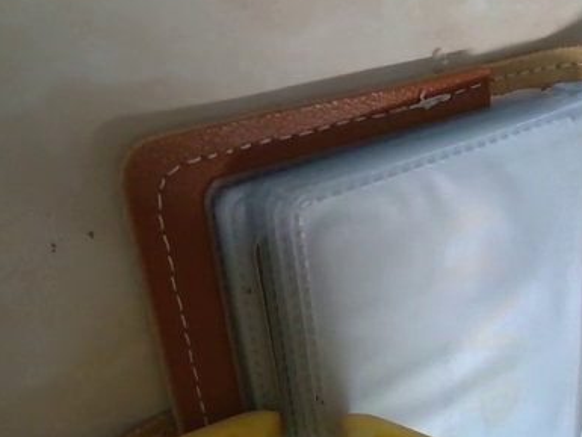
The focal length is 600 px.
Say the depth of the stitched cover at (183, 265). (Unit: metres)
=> around 0.078 metres
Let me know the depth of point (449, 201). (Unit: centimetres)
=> around 8.4 centimetres
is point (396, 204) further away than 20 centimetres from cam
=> no
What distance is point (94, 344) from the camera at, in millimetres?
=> around 81 millimetres
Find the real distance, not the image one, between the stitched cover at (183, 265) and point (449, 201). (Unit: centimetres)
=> around 3.8 centimetres
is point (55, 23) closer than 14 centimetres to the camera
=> yes
